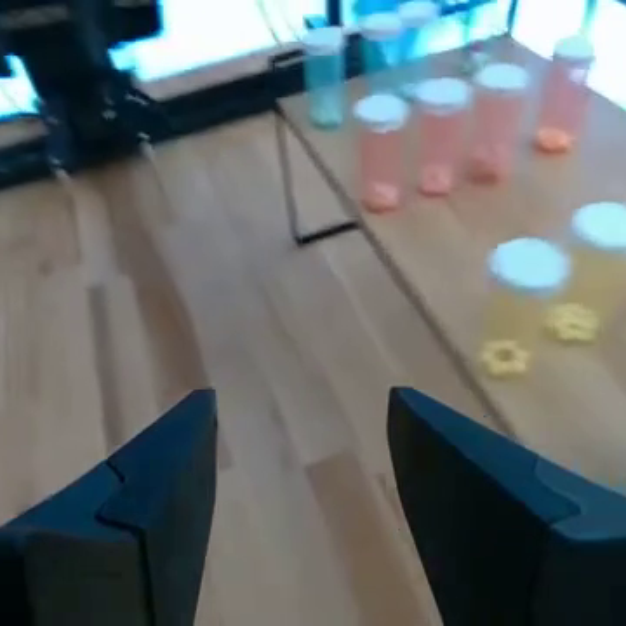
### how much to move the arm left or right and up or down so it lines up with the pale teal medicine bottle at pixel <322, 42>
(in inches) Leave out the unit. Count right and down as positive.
[+1.1, -3.6]

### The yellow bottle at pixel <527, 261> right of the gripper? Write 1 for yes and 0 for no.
1

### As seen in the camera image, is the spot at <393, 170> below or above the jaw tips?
above

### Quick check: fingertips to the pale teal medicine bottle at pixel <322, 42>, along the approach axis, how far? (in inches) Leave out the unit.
11.7

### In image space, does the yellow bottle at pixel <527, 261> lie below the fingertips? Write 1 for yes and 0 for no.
0

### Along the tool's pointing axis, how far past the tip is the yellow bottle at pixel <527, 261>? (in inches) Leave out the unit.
4.1

